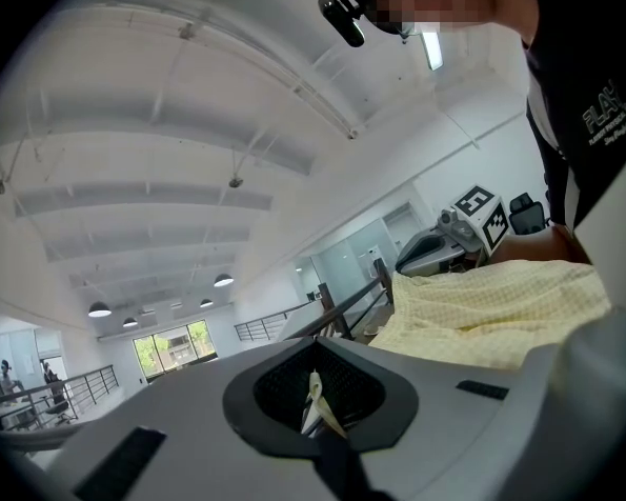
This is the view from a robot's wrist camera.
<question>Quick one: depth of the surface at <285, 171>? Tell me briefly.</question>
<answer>The depth is 302 centimetres.</answer>
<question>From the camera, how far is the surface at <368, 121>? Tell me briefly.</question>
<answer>I'd estimate 233 centimetres.</answer>
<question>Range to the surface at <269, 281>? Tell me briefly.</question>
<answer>Depth: 509 centimetres.</answer>
